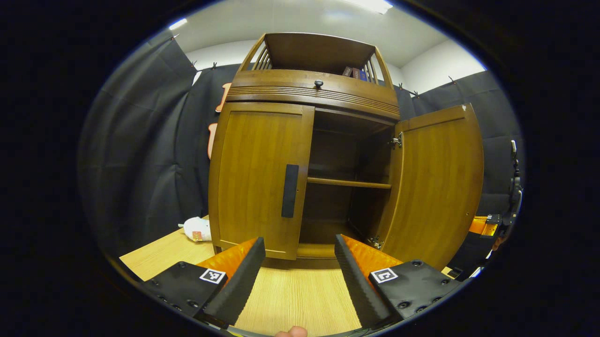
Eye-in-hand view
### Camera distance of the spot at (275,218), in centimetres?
That's 38.6 cm.

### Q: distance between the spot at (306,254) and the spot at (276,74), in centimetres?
About 68.7 cm.

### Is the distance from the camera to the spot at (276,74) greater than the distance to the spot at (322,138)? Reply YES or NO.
NO

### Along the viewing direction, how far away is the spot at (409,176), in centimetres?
Depth: 31.2 cm.

